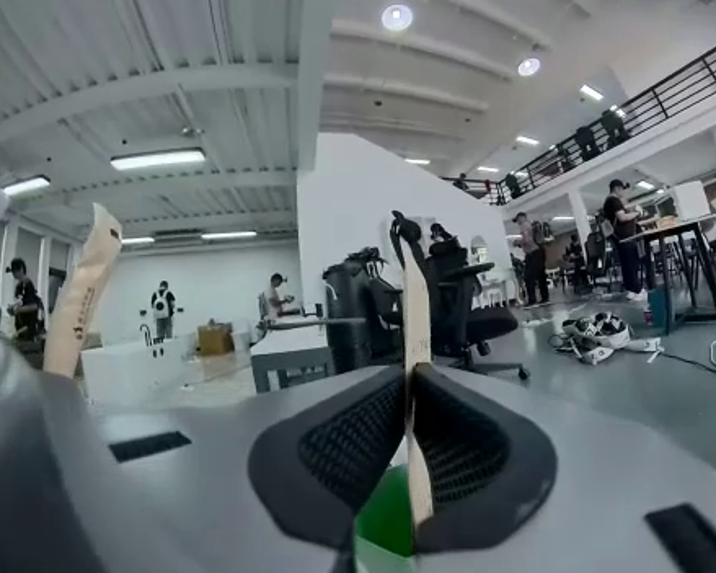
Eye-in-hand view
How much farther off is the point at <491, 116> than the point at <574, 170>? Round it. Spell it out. one hundred ninety-nine centimetres
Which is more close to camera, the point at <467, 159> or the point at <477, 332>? the point at <477, 332>
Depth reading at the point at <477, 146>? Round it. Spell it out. six hundred sixty-two centimetres
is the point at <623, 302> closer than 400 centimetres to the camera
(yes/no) yes
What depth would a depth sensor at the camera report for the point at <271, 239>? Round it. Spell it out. five hundred seventy-two centimetres
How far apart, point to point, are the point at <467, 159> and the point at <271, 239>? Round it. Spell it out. six hundred seventy-five centimetres
